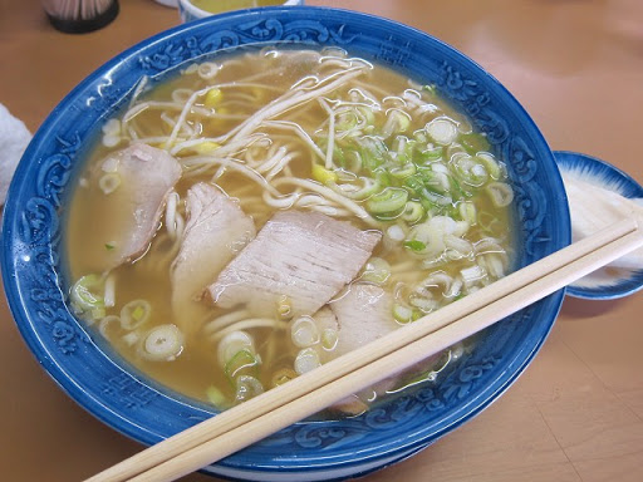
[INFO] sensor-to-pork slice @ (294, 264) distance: 340 millimetres
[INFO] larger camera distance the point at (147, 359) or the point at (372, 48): The point at (372, 48)
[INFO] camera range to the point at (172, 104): 392 millimetres
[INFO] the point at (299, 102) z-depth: 400 millimetres
